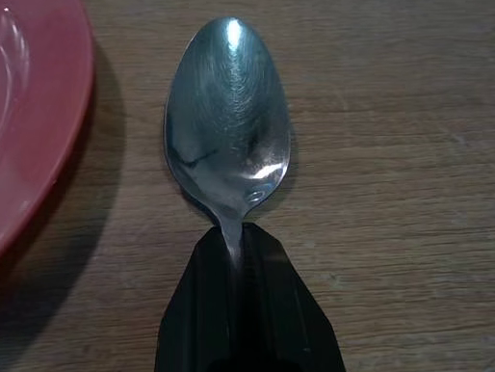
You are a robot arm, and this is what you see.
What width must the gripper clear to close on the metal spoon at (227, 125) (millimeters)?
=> 34 mm or so.
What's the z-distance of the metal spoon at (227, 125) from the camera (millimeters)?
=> About 109 mm.
